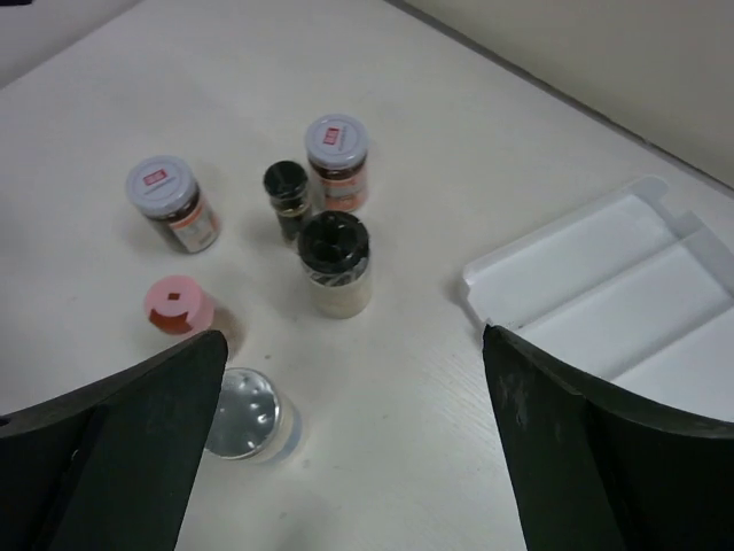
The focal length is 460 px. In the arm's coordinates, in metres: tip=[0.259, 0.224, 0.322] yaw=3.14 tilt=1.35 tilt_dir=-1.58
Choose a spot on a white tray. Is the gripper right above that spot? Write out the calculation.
White tray: pixel (621, 287)
Where the gripper would land: (363, 448)
Error right in the image: about 0.273 m
Error up in the image: about 0.156 m
Image right, in the arm's axes = (cos(yaw), sin(yaw)) = (cos(3.14), sin(3.14)) = (-1.000, 0.002)
Image up, in the arm's axes = (-sin(yaw), cos(yaw)) = (-0.002, -1.000)
Move = error right * image right + error up * image up = 0.273 * (-1.000, 0.002) + 0.156 * (-0.002, -1.000) = (-0.273, -0.155) m
Target = tip + move = (0.259, 0.224) + (-0.273, -0.155) = (-0.014, 0.069) m
Distance to move = sqrt((-0.273)^2 + (-0.155)^2) = 0.314 m
Lined up (within 0.02 m)? 0.314 >= 0.02, so no
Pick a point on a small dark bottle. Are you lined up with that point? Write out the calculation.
Small dark bottle: pixel (287, 178)
Where the gripper would land: (363, 448)
Error right in the image: about -0.067 m
Error up in the image: about 0.217 m
Image right, in the arm's axes = (cos(yaw), sin(yaw)) = (cos(3.14), sin(3.14)) = (-1.000, 0.002)
Image up, in the arm's axes = (-sin(yaw), cos(yaw)) = (-0.002, -1.000)
Move = error right * image right + error up * image up = -0.067 * (-1.000, 0.002) + 0.217 * (-0.002, -1.000) = (0.067, -0.217) m
Target = tip + move = (0.259, 0.224) + (0.067, -0.217) = (0.326, 0.007) m
Distance to move = sqrt(0.067^2 + (-0.217)^2) = 0.227 m
Lined up (within 0.02 m)? 0.227 >= 0.02, so no
